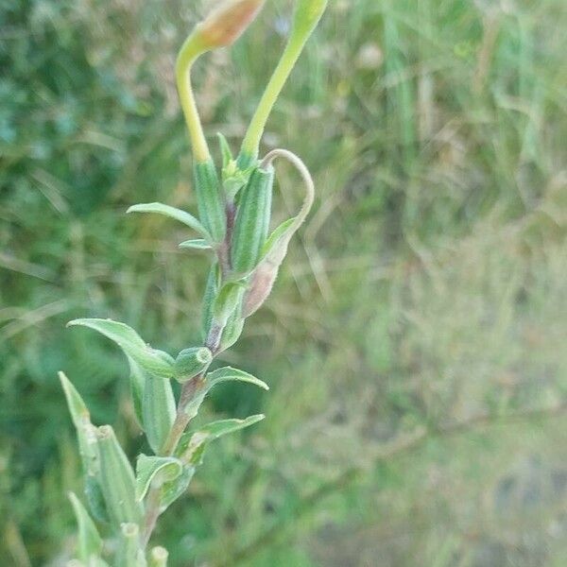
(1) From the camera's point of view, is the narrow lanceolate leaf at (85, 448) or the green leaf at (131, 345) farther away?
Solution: The narrow lanceolate leaf is deeper.
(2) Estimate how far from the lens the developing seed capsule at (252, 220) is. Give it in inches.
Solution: The camera is 8.3 in from the developing seed capsule at (252, 220).
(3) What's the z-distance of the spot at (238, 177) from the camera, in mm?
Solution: Maybe 212 mm.
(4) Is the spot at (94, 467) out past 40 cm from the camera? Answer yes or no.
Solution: No.
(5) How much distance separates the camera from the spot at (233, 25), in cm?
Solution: I'd say 19.4 cm.
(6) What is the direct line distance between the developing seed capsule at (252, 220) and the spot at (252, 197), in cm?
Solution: They're about 0.4 cm apart.
